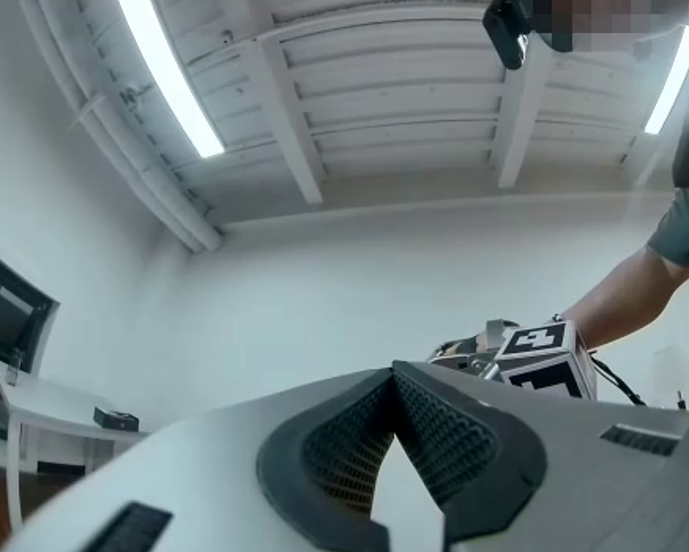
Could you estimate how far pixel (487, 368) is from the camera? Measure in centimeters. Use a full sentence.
In this image, the depth of pixel (487, 368) is roughly 20 cm.
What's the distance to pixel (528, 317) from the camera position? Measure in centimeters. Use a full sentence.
The depth of pixel (528, 317) is 125 cm.
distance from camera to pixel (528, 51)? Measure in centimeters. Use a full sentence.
The distance from the camera to pixel (528, 51) is 68 cm.
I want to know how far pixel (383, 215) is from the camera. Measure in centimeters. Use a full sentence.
In camera coordinates, pixel (383, 215) has a depth of 202 cm.
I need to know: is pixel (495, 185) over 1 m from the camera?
Yes
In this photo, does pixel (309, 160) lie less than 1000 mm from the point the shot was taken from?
No
